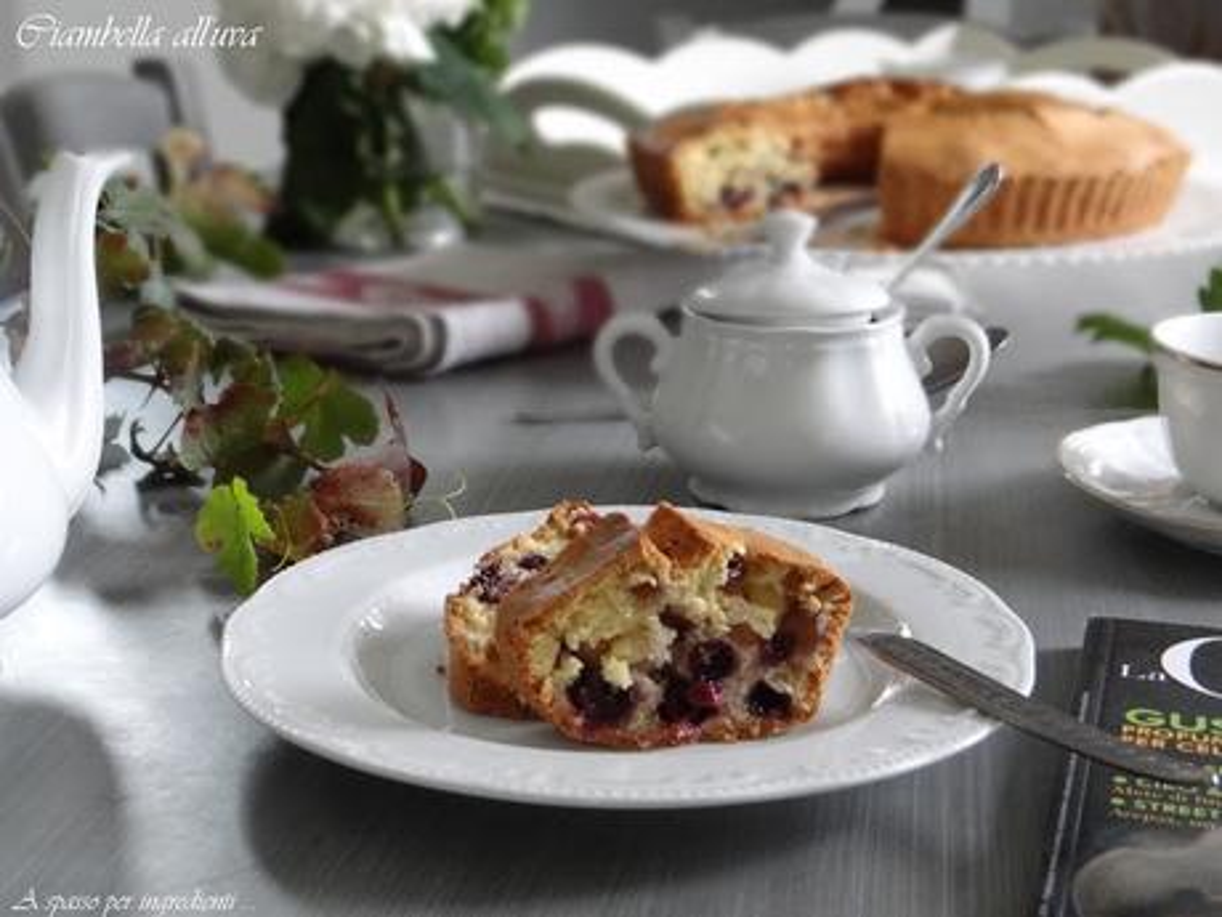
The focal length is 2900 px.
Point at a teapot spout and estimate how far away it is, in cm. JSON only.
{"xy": [67, 322], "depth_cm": 79.2}
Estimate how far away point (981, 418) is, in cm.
104.6
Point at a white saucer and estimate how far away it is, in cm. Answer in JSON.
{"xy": [407, 724], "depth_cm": 70.3}
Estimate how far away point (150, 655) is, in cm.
78.9
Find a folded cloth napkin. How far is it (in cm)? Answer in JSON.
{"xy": [439, 304], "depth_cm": 116.6}
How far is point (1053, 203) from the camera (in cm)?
129.1
